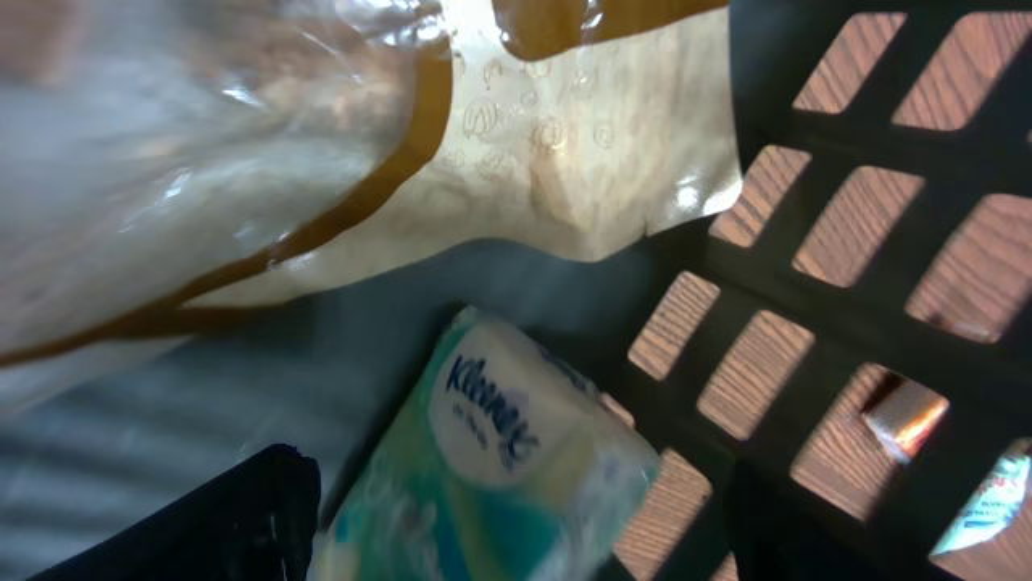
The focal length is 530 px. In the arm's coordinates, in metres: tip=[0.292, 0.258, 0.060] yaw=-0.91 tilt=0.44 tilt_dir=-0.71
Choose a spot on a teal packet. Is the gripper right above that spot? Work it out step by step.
Teal packet: at (495, 494)
Spot straight below the gripper: (506, 467)
Gap right in the image ≈ -0.002 m
Gap up in the image ≈ -0.006 m
Image right, in the arm's axes = (cos(yaw), sin(yaw)) = (cos(-0.91), sin(-0.91)) = (0.614, -0.790)
Image up, in the arm's axes = (-sin(yaw), cos(yaw)) = (0.790, 0.614)
Move = gap right · image right + gap up · image up = -0.002 · (0.614, -0.790) + (-0.006) · (0.790, 0.614) = (-0.006, -0.002) m
New position = tip + move = (0.292, 0.258) + (-0.006, -0.002) = (0.286, 0.256) m
Length of the move = √((-0.006)² + (-0.002)²) = 0.006 m
Lined up (within 0.02 m)? 0.006 < 0.02, so yes
